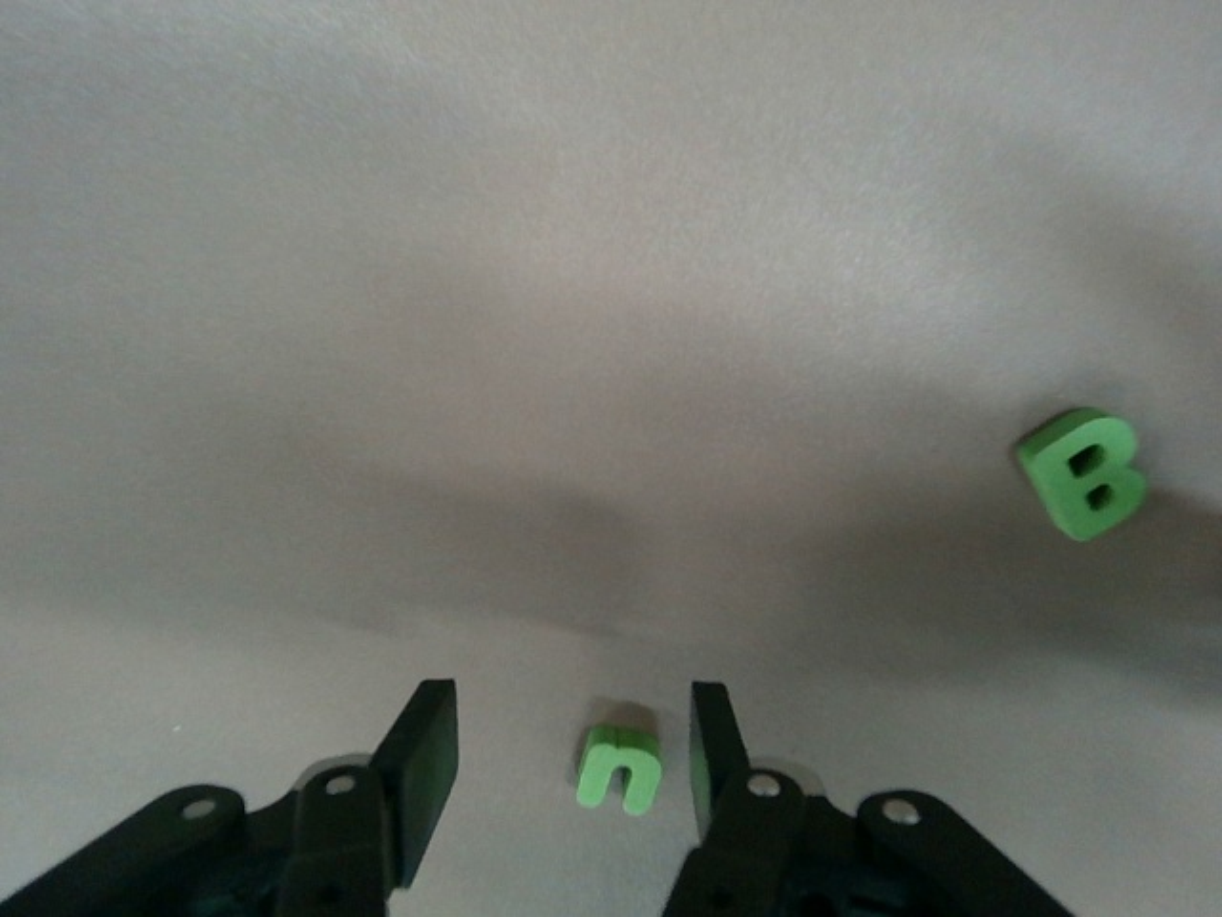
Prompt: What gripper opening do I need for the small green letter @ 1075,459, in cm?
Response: Approx. 2.7 cm.

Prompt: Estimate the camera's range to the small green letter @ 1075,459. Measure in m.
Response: Approx. 0.193 m.

